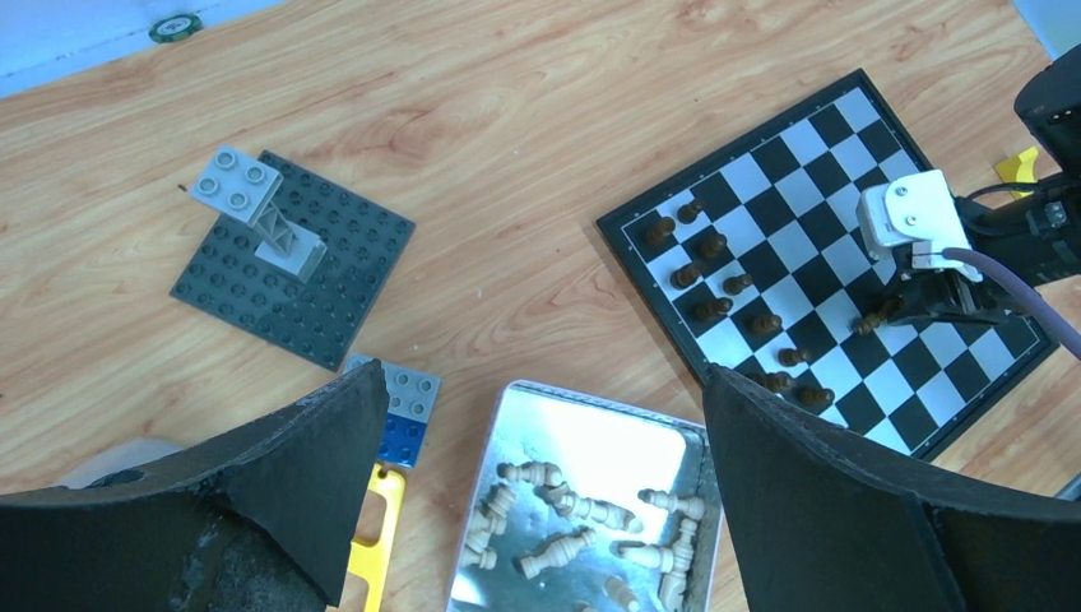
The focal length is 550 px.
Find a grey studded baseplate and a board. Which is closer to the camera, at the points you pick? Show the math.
Grey studded baseplate: at (305, 315), depth ≈ 40.0 cm
Board: at (917, 376), depth ≈ 46.6 cm
Depths: 40.0 < 46.6
Answer: grey studded baseplate
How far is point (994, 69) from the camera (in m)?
0.582
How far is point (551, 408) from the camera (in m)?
0.421
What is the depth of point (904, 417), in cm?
45.7
